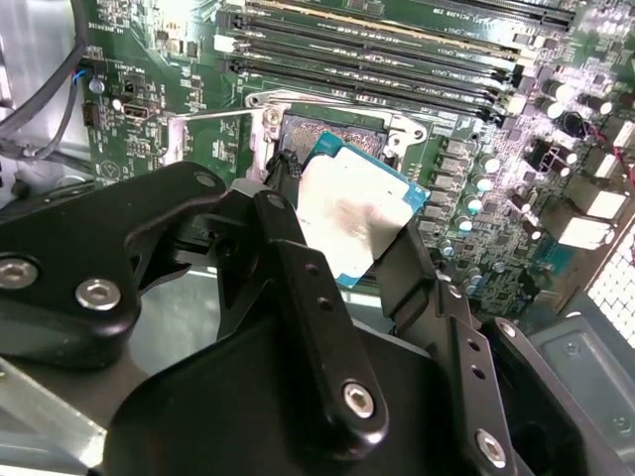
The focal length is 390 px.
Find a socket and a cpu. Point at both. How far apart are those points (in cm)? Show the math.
Socket: pixel (310, 130), depth ≈ 22.3 cm
Cpu: pixel (356, 210), depth ≈ 14.9 cm
Offset in the image plane ≈ 5.3 cm
Depth offset = 22.3 - 14.9 = 7.4 cm
Total distance = √(offset in the image plane² + depth offset²) = √(5.3² + 7.4²) = 9.1 cm
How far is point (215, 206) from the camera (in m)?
0.106
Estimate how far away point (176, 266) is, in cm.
10.5
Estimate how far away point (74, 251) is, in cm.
6.8
